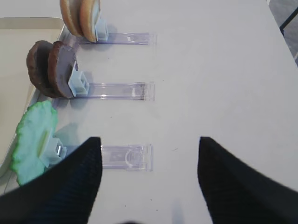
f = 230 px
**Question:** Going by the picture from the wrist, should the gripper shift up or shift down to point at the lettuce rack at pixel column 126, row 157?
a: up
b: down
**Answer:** b: down

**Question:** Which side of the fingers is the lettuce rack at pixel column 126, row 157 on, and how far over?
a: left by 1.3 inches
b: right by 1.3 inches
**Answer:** a: left by 1.3 inches

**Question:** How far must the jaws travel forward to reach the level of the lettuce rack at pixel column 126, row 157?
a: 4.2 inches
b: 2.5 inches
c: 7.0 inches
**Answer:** c: 7.0 inches

